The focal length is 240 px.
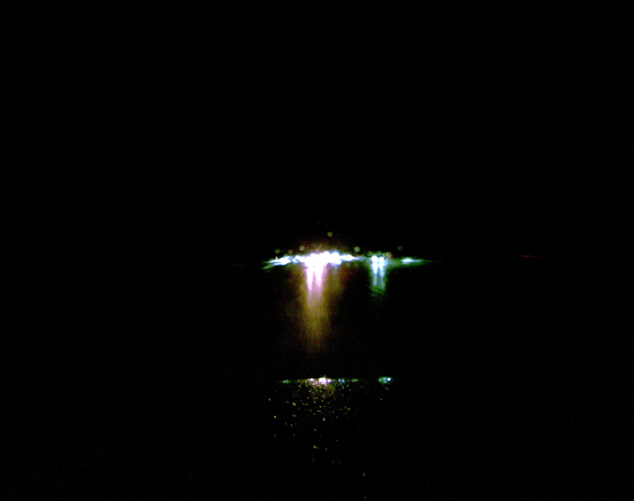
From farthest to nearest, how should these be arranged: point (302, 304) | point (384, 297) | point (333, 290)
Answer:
point (333, 290) > point (384, 297) > point (302, 304)

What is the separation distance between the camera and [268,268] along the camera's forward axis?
31248mm

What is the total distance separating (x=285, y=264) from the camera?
39.1m

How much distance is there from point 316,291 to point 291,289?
1.70 meters

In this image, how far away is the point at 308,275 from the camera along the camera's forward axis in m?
19.3

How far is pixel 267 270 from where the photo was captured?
97.2 feet

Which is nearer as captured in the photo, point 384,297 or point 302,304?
point 302,304

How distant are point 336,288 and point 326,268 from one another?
17847mm

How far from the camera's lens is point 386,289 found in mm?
10694

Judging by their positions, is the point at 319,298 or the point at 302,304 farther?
the point at 319,298

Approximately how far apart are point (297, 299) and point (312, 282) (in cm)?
576

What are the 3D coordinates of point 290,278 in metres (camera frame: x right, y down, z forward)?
(-2.04, 2.15, 18.08)

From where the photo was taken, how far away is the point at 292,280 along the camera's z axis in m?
16.3

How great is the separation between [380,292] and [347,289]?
1686 millimetres

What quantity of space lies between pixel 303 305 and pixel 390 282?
7132mm

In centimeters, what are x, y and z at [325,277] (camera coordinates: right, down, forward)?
(66, 205, 1810)

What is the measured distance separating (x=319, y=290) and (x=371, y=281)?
4.52m

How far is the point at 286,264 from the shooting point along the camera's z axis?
39331mm

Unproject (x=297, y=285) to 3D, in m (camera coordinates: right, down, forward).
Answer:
(-1.11, 2.00, 13.53)

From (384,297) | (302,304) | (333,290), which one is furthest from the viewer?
(333,290)

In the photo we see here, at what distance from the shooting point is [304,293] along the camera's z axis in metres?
10.5

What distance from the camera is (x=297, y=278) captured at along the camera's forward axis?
691 inches
